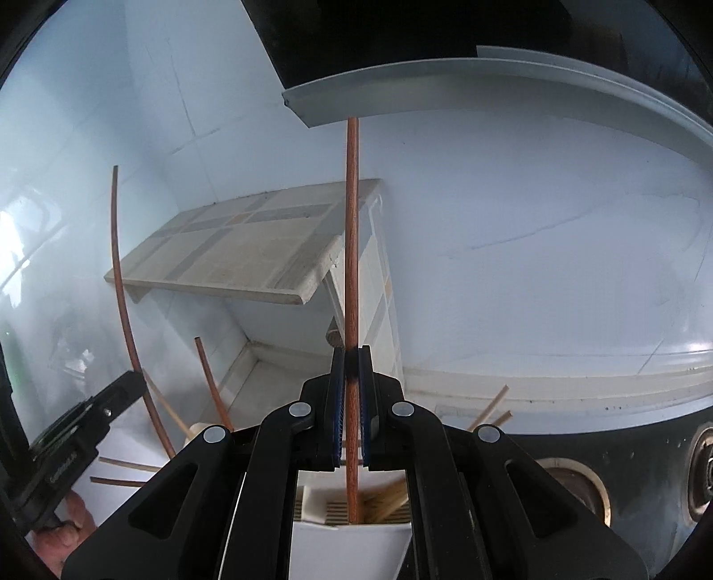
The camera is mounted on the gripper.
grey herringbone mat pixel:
can't see any grey herringbone mat
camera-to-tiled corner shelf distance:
6.3 inches
